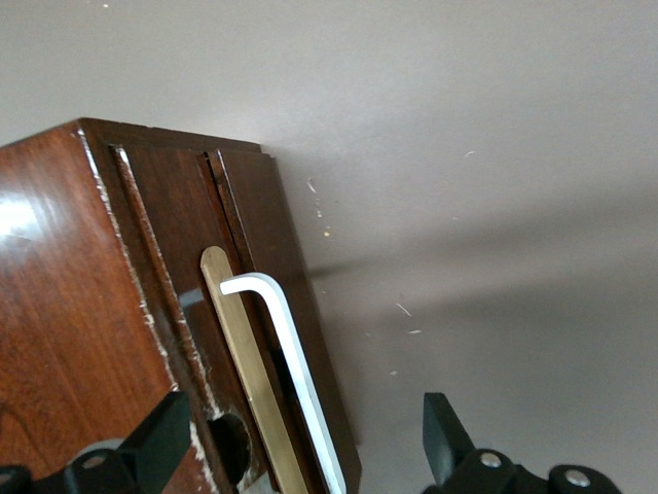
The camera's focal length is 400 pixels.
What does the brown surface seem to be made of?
It seems to be made of dark, glossy varnished wood.
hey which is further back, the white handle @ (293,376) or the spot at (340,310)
Of the two, the white handle @ (293,376) and the spot at (340,310), the farther is the spot at (340,310).
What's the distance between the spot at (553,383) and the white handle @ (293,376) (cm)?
Measured point to point, the spot at (553,383) and the white handle @ (293,376) are 26.8 cm apart.
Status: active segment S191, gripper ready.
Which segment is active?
Segment S191
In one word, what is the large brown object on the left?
Cabinet
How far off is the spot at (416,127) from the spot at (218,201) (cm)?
In the real scene, the spot at (218,201) and the spot at (416,127) are separated by 18.2 cm, point to point.
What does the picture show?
A worn brown wooden cabinet with a curved white handle stands against a scuffed grey wall, with black gripper fingers at the bottom edge.
